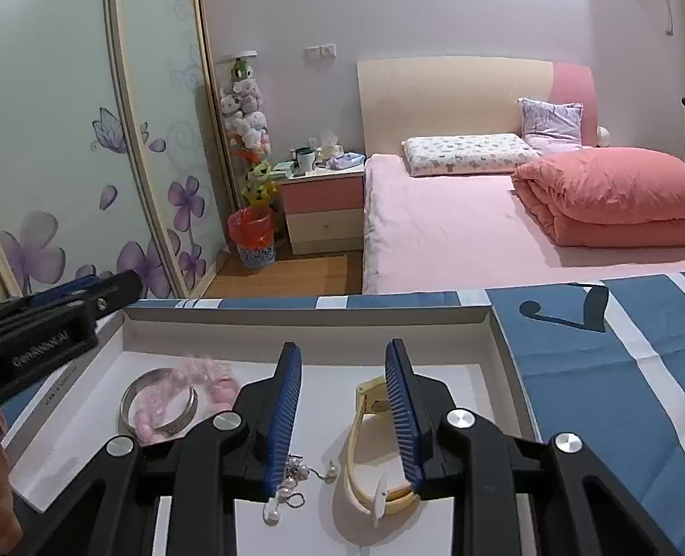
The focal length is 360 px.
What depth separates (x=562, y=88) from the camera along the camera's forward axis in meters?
1.632

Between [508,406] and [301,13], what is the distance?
217.7 centimetres

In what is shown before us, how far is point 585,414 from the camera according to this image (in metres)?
0.185

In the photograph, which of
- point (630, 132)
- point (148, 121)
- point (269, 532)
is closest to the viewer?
point (269, 532)

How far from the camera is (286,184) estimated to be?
185.3cm

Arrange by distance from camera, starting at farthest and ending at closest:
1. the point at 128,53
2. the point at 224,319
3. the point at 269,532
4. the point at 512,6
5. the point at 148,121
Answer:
the point at 512,6, the point at 148,121, the point at 128,53, the point at 224,319, the point at 269,532

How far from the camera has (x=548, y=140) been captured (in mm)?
1633

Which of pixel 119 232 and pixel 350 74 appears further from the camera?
pixel 350 74

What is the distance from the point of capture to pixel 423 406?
0.279 ft

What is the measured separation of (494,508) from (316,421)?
181 millimetres

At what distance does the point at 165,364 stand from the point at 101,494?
24.6 centimetres

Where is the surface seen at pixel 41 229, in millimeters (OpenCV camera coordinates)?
(-925, -134, 819)

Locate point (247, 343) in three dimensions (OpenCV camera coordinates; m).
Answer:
(-0.076, 0.053, 0.281)

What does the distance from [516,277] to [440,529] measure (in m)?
0.836

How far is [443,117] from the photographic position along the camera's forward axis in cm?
182.9

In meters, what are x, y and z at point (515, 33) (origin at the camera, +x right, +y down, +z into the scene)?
(1.016, -1.413, 1.576)

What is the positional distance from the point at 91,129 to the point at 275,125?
1.182m

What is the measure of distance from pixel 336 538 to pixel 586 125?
2376mm

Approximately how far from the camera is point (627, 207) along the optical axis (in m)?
0.804

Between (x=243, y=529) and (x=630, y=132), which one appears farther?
(x=630, y=132)

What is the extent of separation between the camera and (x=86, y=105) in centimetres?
96.1

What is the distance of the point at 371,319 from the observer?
26.6 centimetres

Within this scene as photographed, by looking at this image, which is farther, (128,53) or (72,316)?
(128,53)
